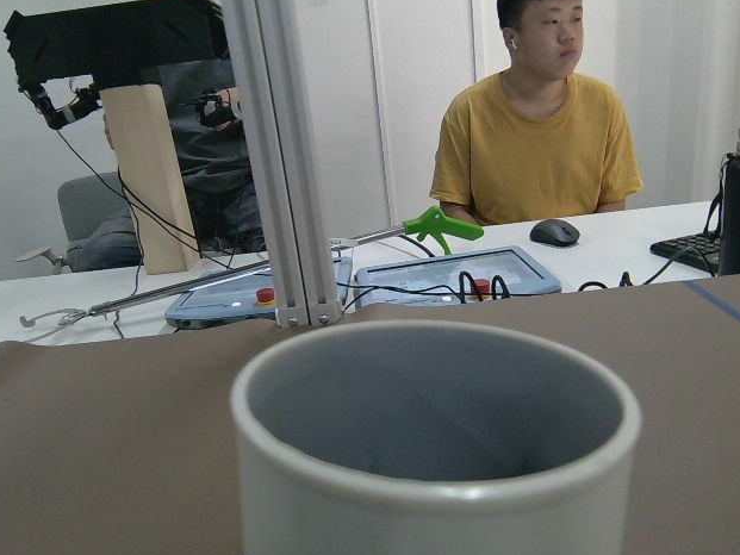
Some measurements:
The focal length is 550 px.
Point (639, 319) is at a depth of 51.9 centimeters.
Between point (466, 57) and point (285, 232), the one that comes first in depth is point (285, 232).
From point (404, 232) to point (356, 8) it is 157.5 centimeters.
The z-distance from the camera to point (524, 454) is 14.6 centimeters.
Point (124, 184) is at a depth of 115.7 centimeters.
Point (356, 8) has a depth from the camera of 223.1 centimeters.
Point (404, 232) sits 102.8 centimeters from the camera.
